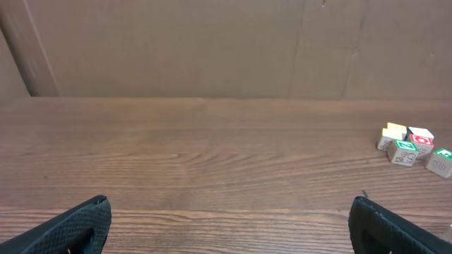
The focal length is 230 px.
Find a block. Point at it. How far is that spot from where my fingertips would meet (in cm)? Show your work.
Where the fingertips would meet: pixel (224, 208), depth ≈ 9.5 cm
Block: pixel (402, 152), depth ≈ 37.0 cm
Forward = object depth - fingertip depth = 37.0 - 9.5 = 27.5 cm
Right of the fingertips ≈ 28.7 cm
Down from the fingertips ≈ 0.6 cm
Distance = √(forward² + right² + down²) = √(27.5² + 28.7² + 0.6²) = 39.8 cm
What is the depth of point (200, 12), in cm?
52.7
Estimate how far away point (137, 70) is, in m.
0.60
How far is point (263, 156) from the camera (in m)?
0.40
